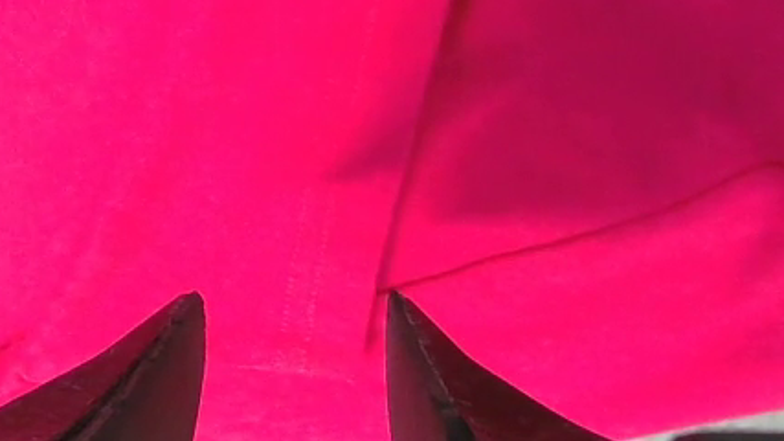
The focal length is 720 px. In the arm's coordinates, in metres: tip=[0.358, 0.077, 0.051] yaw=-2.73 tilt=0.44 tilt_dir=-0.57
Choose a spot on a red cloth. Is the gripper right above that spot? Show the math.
Red cloth: at (529, 57)
Spot straight below the gripper: (335, 229)
Error right in the image ~ 0.041 m
Error up in the image ~ 0.048 m
Image right, in the arm's axes = (cos(yaw), sin(yaw)) = (cos(-2.73), sin(-2.73)) = (-0.916, -0.400)
Image up, in the arm's axes = (-sin(yaw), cos(yaw)) = (0.400, -0.916)
Move = error right * image right + error up * image up = 0.041 * (-0.916, -0.400) + 0.048 * (0.400, -0.916) = (-0.018, -0.060) m
New position = tip + move = (0.358, 0.077) + (-0.018, -0.060) = (0.340, 0.017) m
Distance to move = sqrt((-0.018)**2 + (-0.060)**2) = 0.063 m
Lined up (within 0.02 m)? 0.063 >= 0.02, so no
